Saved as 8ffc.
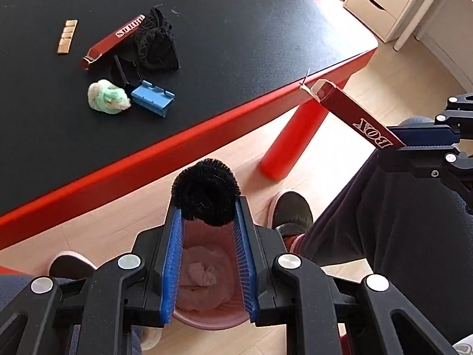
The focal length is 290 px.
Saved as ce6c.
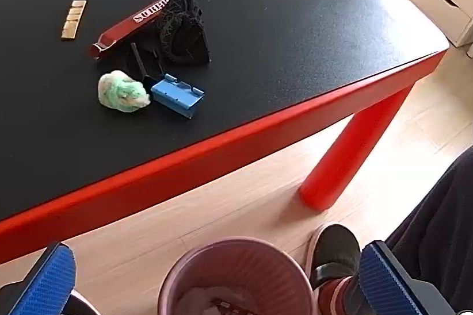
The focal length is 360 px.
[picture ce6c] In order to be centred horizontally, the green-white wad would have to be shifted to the right.
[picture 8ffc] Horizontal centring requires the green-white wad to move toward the right.
